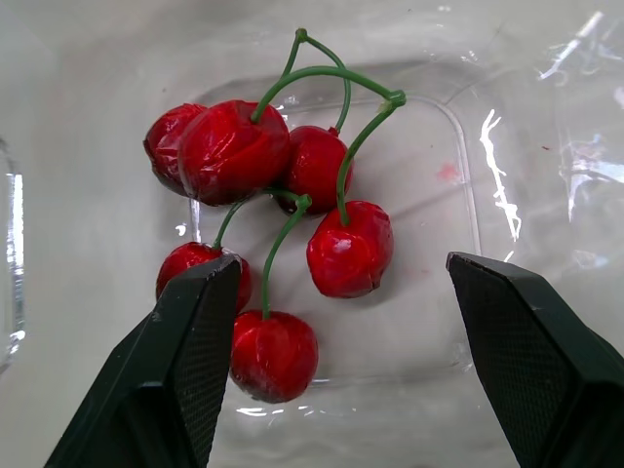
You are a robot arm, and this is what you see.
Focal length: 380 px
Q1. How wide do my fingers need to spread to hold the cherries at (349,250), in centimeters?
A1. ~2.6 centimeters

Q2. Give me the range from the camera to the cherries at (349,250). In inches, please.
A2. ~4.2 inches

